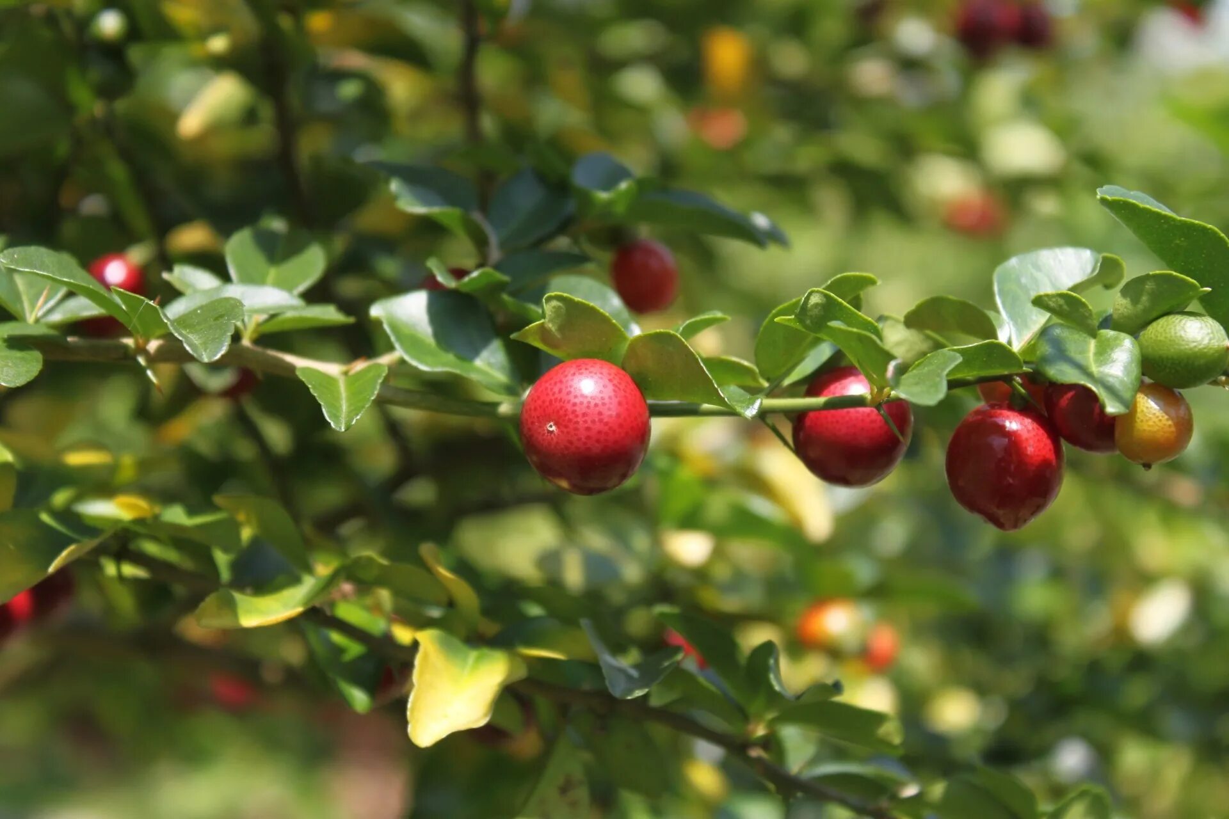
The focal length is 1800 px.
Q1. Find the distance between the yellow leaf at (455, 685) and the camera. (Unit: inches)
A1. Approx. 8.1 inches.

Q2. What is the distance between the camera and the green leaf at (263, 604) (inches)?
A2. Approx. 8.2 inches.

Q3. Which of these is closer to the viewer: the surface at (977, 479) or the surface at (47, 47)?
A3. The surface at (977, 479).

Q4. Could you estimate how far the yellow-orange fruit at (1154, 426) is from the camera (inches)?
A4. Approx. 7.3 inches.

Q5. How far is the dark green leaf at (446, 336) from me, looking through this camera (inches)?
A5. Approx. 8.2 inches.

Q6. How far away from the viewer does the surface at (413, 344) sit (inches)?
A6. Approx. 8.1 inches.

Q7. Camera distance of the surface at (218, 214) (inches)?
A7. Approx. 10.0 inches.

